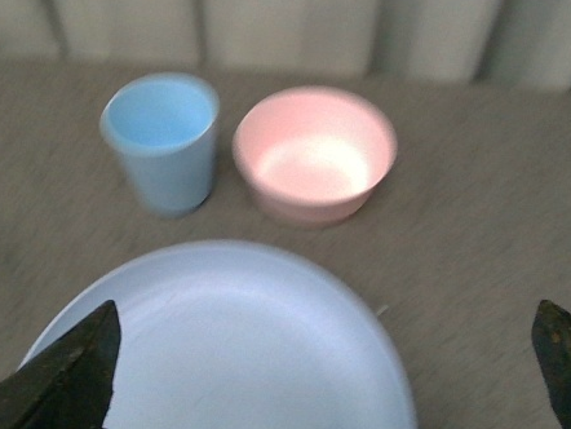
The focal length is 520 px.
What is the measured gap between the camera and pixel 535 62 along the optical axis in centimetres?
52.0

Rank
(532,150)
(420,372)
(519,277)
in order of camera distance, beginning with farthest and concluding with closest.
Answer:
(532,150)
(519,277)
(420,372)

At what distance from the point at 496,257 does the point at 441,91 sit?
0.201 metres

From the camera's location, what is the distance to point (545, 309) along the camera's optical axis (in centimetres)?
9.7

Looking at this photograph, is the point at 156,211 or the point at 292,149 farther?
the point at 292,149

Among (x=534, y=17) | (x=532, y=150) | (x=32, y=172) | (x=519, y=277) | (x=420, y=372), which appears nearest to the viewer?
(x=420, y=372)

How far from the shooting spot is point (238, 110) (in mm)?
483

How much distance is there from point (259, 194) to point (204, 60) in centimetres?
21.1

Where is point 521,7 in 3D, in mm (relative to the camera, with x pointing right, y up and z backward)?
(228, 201, -493)

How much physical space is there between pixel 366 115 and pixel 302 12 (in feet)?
0.403

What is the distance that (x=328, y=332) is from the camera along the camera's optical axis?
32.7cm

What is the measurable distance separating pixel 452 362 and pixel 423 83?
11.69 inches

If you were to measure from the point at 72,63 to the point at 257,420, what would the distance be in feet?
1.335

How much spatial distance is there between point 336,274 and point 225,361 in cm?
10.1

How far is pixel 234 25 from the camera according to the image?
487mm

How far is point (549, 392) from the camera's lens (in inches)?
3.80

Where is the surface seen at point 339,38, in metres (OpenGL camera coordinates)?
(0.051, 0.169, -0.487)

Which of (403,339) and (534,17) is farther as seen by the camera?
(534,17)

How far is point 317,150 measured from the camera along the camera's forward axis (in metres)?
0.442

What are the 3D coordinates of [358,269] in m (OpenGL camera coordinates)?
(0.052, -0.039, -0.374)

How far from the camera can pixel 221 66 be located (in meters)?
0.526

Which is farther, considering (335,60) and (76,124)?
(335,60)

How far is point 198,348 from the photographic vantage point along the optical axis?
0.327 m
